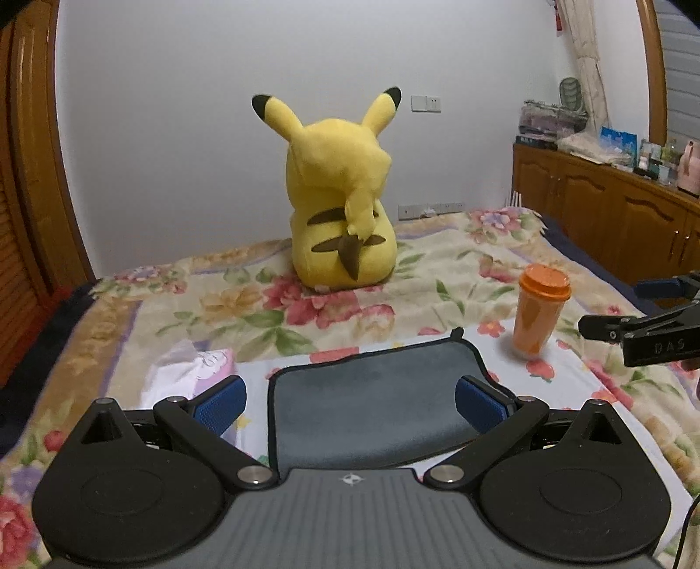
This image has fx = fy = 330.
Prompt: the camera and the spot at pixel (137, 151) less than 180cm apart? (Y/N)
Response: Y

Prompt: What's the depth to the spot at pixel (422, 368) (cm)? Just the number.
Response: 44.3

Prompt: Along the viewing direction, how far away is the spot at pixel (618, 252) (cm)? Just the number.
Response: 108.1

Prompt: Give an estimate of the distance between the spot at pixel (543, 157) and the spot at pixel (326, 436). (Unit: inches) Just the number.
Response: 69.5

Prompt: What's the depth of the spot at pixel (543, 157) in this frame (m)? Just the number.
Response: 1.409

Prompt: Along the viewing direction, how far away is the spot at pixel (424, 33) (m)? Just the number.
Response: 1.221

